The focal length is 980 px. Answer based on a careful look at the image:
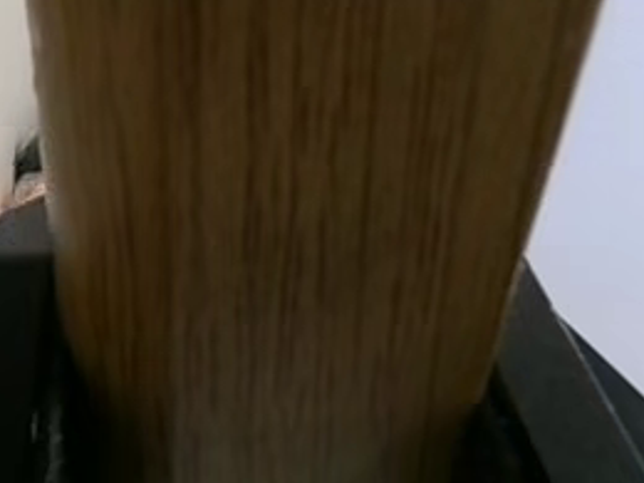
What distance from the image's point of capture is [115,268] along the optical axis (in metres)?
0.061

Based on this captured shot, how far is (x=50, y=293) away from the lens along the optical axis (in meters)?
0.073

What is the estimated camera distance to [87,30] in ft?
0.174

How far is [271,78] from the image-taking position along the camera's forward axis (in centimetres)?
5.4

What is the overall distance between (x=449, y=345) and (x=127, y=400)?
0.071 ft

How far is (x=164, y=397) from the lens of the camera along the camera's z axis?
66 mm

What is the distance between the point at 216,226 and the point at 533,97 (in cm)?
2.0

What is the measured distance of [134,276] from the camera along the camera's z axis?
0.200 ft

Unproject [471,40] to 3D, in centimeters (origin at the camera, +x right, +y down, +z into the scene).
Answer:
(0.8, -1.1, 5.7)

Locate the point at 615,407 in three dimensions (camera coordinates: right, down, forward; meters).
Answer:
(0.020, 0.011, 0.074)

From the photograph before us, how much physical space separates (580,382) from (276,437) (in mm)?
22

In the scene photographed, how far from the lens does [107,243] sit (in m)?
0.060

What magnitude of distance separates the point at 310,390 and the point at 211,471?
0.034 ft

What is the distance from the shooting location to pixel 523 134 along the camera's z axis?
6.1cm

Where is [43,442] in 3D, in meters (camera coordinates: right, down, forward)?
(-0.018, 0.013, 0.063)

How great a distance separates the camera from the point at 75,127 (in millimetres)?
57
